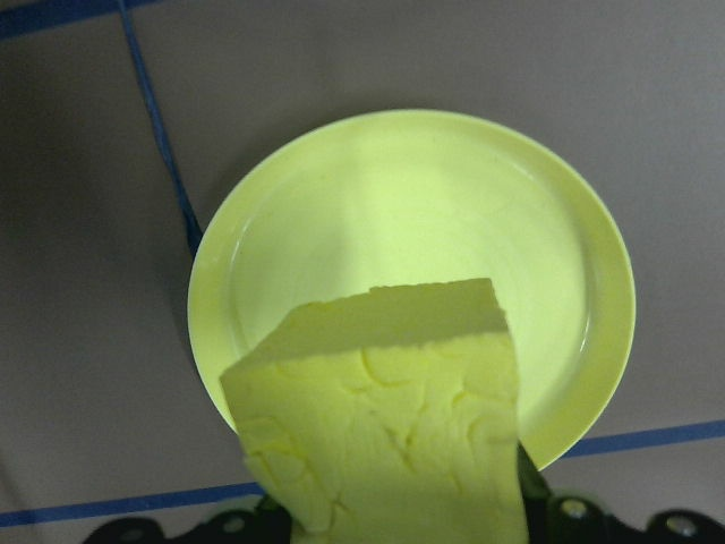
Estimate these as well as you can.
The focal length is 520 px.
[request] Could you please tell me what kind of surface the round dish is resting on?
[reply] A grey surface with blue lines
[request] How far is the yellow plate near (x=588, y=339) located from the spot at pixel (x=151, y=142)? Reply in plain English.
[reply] My estimate is 0.221 m.
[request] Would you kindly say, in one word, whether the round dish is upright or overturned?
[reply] Upright
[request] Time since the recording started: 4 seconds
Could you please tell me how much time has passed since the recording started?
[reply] 4 seconds have passed since the recording started.
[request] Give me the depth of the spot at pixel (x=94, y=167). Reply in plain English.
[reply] Roughly 0.231 m from the viewpoint.
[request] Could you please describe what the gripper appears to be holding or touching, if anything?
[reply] The gripper appears to be holding a yellow, block-shaped object with a creased surface.
